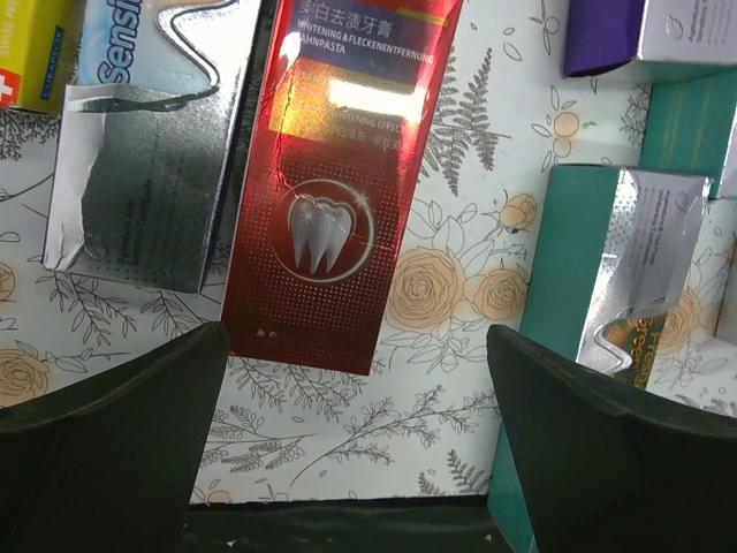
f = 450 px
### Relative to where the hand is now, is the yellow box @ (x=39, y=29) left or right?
Going by the photo, left.

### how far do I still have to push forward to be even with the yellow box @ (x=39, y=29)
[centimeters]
About 5.4 centimeters.

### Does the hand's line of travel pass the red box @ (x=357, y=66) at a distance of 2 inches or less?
No

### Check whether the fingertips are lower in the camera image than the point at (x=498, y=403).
No.

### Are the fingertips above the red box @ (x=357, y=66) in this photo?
No.

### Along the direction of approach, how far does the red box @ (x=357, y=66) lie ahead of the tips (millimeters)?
Looks like 56 millimeters.

